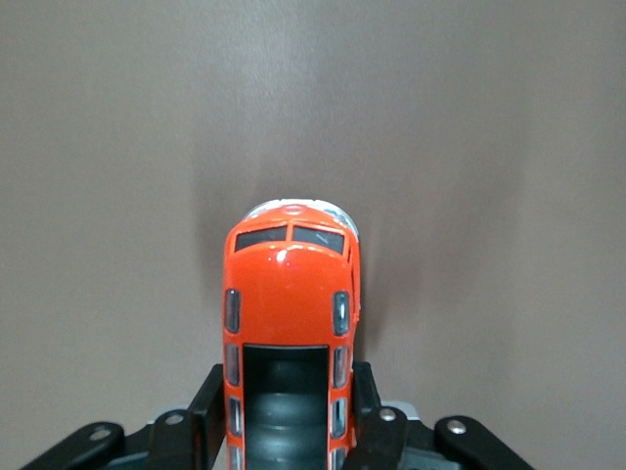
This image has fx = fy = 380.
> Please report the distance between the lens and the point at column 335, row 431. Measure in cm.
11.7 centimetres
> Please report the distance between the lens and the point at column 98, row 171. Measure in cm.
15.6 centimetres
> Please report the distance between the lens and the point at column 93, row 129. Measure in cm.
15.7 centimetres
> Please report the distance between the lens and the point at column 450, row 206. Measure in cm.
15.6 centimetres
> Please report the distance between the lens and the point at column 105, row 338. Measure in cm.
16.5 centimetres
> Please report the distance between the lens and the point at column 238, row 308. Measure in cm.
11.3 centimetres
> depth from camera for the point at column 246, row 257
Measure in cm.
11.3 centimetres
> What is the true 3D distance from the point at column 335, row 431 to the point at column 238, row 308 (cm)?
4.9 centimetres
